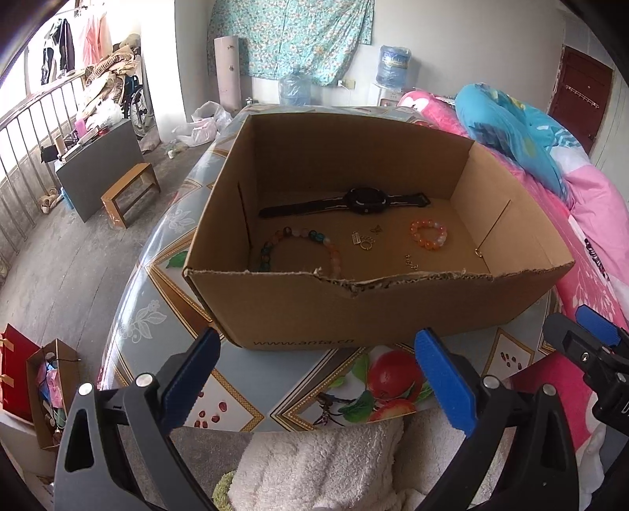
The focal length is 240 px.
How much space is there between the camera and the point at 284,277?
102mm

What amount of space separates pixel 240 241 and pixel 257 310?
96 mm

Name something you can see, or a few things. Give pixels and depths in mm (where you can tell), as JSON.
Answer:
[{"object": "small orange-and-pink bead bracelet", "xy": [429, 235]}, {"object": "glossy fruit-patterned cloth", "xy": [236, 401], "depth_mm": 165}, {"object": "black wristwatch", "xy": [364, 201], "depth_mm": 295}, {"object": "short fine chain", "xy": [409, 262]}, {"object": "open brown cardboard box", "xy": [354, 311], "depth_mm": 132}]

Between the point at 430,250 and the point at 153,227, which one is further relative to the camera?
the point at 153,227

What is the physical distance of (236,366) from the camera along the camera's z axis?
0.183m

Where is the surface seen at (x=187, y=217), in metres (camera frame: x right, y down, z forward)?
(-0.167, -0.062, 0.281)

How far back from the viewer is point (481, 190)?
259mm

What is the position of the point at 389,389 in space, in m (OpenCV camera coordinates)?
(0.063, 0.105, 0.178)

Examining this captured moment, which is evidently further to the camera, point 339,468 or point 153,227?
point 153,227

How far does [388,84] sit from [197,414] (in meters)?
2.244

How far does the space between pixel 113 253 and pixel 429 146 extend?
1.234 m

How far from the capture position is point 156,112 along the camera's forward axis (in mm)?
1288

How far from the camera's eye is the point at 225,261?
16.2cm

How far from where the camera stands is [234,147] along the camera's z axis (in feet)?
0.581

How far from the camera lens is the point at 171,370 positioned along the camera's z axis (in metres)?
0.070

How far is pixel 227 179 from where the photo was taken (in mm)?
160

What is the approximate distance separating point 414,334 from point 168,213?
1.102 feet

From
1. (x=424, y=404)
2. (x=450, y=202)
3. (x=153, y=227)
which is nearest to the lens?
(x=424, y=404)
